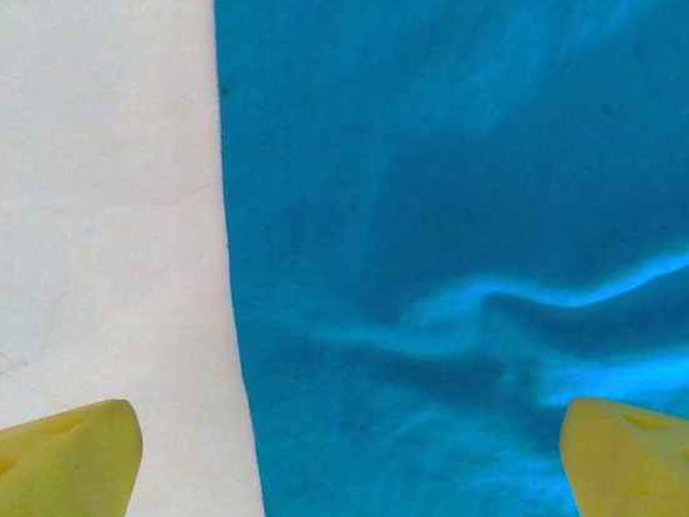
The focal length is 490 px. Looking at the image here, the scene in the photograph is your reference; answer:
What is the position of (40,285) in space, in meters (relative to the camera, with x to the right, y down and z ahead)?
(-0.100, 0.009, 0.159)

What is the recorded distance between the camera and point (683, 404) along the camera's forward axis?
0.14 metres

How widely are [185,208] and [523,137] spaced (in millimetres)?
95

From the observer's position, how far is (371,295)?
0.457 feet

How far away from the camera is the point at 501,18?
11.4 centimetres

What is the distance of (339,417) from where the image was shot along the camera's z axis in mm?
151

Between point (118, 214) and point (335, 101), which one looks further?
point (118, 214)

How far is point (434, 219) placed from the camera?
0.427 feet

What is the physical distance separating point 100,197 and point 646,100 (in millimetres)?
150

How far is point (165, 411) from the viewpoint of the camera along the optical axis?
16.4cm

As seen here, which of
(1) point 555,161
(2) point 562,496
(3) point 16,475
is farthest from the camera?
(2) point 562,496

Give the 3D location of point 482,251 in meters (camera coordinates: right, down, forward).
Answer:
(0.037, -0.002, 0.130)

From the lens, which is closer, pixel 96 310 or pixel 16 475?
pixel 16 475

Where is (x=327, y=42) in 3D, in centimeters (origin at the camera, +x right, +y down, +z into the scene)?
(-0.4, -5.5, 12.2)

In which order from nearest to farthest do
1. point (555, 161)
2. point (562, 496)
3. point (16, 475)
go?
point (16, 475) < point (555, 161) < point (562, 496)

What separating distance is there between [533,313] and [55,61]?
15.2cm

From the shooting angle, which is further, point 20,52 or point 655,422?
point 20,52

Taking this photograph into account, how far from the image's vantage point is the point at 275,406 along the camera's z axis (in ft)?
0.51

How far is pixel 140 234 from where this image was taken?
148 mm

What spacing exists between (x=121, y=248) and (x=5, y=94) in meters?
0.06

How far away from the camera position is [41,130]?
14.4cm

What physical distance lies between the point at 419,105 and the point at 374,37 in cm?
2.0

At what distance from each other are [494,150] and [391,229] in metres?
0.03
